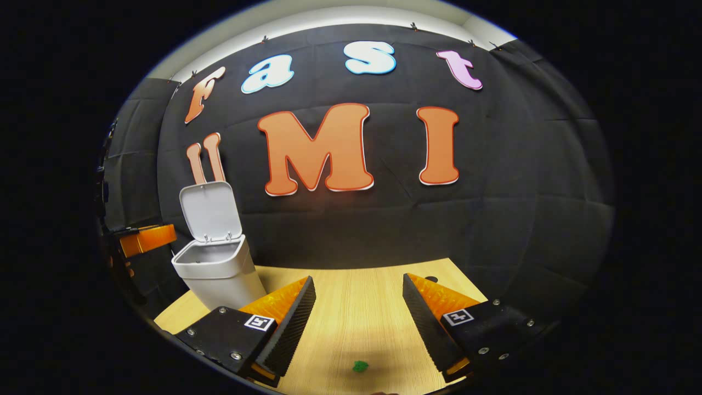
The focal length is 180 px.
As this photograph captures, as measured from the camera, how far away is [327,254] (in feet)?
2.056

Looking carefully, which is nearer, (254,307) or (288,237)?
(254,307)

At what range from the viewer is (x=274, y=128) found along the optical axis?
0.497 meters

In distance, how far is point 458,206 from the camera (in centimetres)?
56.4

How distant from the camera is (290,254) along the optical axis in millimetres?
635

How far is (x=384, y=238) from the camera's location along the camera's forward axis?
60.3 cm

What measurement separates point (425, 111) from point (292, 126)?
1.450 feet

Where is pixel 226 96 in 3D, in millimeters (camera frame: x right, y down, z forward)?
(-480, -459, 425)

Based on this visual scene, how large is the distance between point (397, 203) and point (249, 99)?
690 mm

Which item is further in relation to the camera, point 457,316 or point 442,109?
point 442,109

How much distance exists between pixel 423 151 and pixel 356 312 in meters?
0.583

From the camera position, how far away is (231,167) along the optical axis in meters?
0.530

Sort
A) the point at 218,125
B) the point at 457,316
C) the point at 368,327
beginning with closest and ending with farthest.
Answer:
the point at 457,316 → the point at 368,327 → the point at 218,125

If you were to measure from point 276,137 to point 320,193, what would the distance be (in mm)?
259

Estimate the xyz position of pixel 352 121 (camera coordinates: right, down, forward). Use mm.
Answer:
(4, -278, 491)

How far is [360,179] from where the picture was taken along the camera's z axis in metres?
0.542

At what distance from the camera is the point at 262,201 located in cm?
57.3

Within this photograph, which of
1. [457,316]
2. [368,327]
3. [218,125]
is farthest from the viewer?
[218,125]

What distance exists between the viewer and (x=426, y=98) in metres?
0.467

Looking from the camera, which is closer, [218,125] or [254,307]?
[254,307]

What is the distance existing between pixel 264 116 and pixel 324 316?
726 mm

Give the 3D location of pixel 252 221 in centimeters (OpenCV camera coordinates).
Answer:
(-37.7, 8.4, 59.8)

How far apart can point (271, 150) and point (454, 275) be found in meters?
0.790
